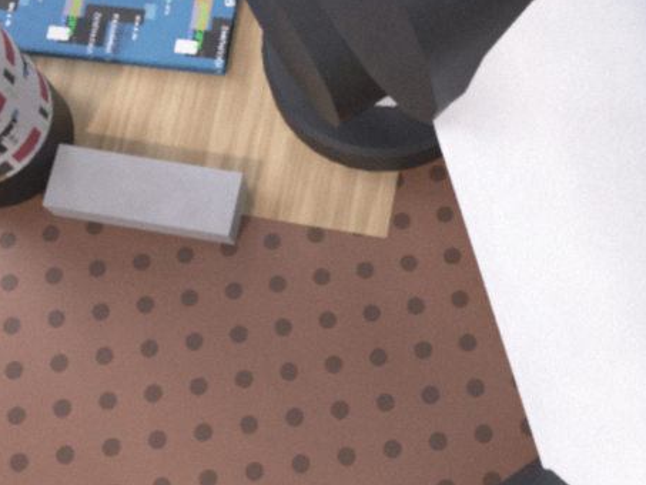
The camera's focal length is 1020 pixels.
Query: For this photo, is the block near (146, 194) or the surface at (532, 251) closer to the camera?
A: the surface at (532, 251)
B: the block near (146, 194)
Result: A
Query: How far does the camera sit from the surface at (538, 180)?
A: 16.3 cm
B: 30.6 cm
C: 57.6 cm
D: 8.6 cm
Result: B
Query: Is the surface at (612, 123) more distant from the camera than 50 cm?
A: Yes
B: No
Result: B
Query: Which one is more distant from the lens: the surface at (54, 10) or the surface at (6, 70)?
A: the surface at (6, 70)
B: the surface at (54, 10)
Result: B
